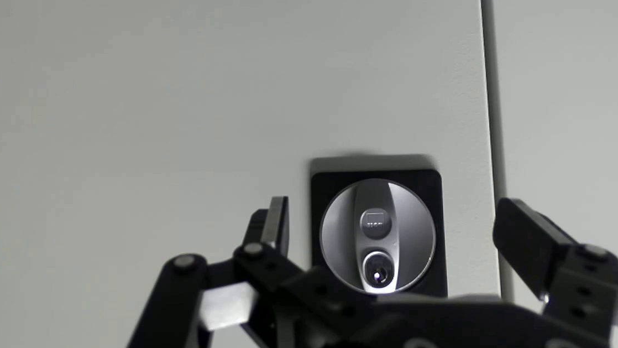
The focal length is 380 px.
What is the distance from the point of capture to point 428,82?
9.92 inches

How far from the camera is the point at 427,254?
0.788 ft

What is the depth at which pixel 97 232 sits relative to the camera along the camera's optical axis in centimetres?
28.2

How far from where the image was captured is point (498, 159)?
242mm

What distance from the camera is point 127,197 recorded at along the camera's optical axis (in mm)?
281

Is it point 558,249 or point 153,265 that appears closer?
point 558,249

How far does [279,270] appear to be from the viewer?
0.106 m

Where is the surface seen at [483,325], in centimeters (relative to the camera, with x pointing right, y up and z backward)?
(3.8, -3.2, -8.2)

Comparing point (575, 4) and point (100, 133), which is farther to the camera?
point (100, 133)

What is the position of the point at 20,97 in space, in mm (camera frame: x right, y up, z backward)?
(-226, 60, -299)

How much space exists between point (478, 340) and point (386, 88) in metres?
0.202

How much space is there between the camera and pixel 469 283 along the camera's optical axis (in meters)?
0.238

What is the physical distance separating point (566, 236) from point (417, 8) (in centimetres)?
19.0

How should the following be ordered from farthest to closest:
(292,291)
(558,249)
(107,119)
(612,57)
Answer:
(107,119) → (612,57) → (558,249) → (292,291)

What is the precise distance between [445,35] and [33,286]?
346 mm

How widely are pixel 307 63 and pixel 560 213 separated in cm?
19.1

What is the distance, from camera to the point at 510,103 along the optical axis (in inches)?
9.59

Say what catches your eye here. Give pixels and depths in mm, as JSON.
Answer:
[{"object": "round silver turn handle", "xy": [377, 235], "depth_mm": 237}, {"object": "pale grey cabinet door", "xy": [188, 103], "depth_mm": 279}]
